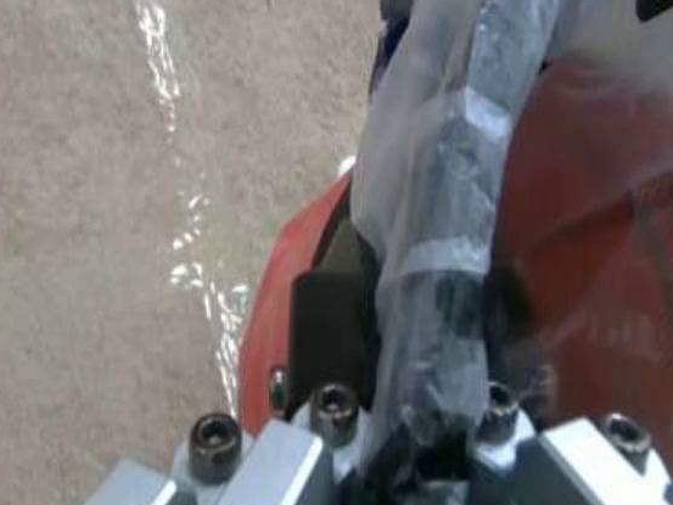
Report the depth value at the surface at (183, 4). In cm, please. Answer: approximately 57.8 centimeters
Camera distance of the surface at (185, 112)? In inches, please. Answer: approximately 21.2 inches
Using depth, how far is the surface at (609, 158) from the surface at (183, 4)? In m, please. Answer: approximately 0.476 meters
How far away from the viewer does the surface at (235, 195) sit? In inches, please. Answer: approximately 21.0 inches
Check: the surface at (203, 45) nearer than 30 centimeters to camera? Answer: no
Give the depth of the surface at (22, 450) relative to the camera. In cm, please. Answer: approximately 39.4 centimeters
